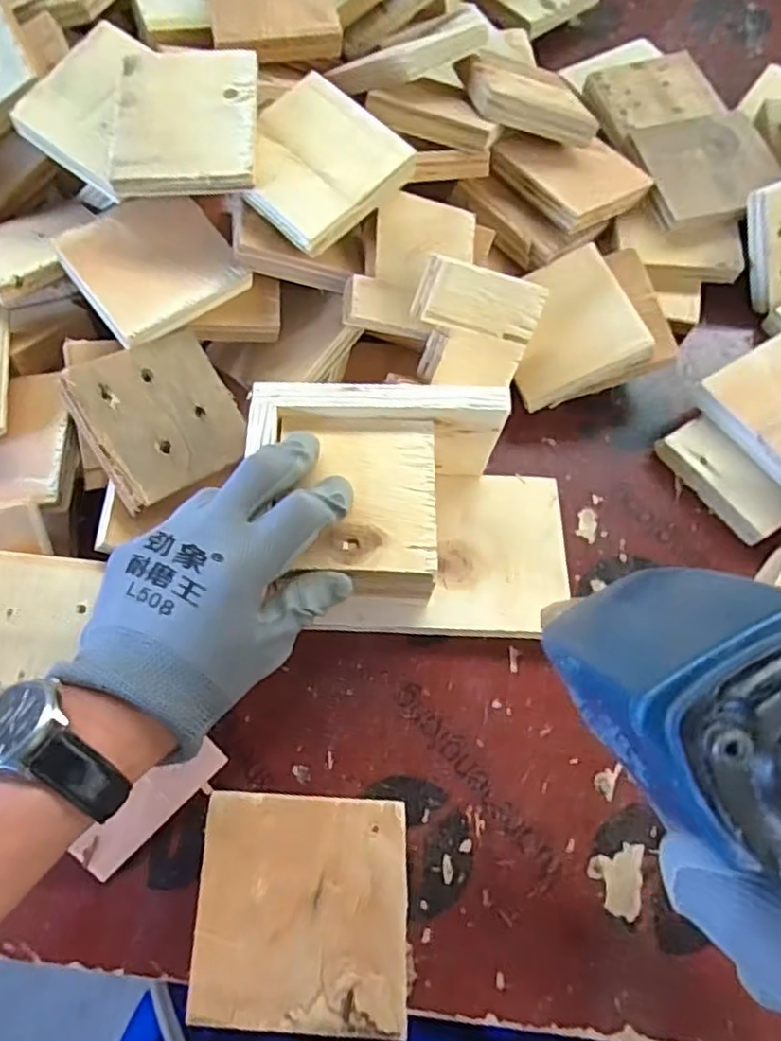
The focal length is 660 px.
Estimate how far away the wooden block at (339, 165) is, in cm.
40.2
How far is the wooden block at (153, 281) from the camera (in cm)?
40.6
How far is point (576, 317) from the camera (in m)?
0.440
